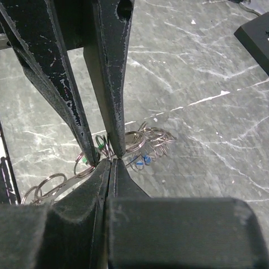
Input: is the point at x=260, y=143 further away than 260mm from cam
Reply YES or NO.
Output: YES
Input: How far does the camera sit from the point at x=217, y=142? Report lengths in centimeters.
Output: 46cm
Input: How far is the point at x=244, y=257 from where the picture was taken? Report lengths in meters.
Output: 0.03m
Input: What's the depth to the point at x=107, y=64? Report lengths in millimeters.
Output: 116mm
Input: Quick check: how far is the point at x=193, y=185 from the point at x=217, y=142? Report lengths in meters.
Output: 0.10m
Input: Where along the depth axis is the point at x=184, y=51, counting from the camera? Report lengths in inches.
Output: 20in
